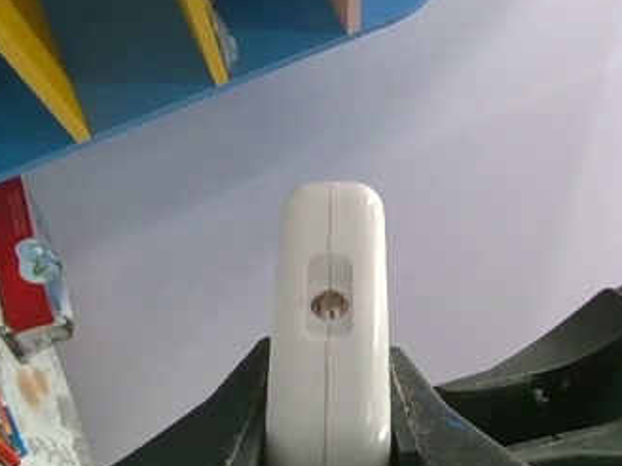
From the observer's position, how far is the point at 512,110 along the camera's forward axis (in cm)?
90.7

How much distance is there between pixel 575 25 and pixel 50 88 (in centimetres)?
66.1

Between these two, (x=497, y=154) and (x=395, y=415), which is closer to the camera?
(x=395, y=415)

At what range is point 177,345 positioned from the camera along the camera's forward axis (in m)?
0.837

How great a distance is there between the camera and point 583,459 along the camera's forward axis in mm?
216

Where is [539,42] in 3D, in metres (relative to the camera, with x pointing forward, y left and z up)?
(0.937, -0.288, 0.239)

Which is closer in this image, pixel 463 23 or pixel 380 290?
pixel 380 290

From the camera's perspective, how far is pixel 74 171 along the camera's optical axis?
91.6 centimetres

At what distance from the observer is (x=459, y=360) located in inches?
32.13

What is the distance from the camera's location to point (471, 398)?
22.9cm

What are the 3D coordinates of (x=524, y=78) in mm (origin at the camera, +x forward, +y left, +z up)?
(921, -265, 191)

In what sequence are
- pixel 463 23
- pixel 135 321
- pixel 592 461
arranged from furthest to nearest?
pixel 463 23, pixel 135 321, pixel 592 461

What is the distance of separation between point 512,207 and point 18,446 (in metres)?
0.583

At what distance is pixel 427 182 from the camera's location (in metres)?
0.883

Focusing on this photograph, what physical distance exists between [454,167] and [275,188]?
0.701 ft

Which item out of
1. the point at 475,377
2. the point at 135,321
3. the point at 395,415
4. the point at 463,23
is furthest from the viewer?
the point at 463,23

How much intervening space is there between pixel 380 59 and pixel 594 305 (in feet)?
2.297

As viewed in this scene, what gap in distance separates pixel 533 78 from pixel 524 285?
0.266 m

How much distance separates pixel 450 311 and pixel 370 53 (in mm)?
340

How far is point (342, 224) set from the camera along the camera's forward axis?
0.113 m

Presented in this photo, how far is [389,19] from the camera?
705 millimetres

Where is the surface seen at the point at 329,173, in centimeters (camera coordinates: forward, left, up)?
(89.4, -2.2, 7.0)

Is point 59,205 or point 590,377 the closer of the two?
point 590,377
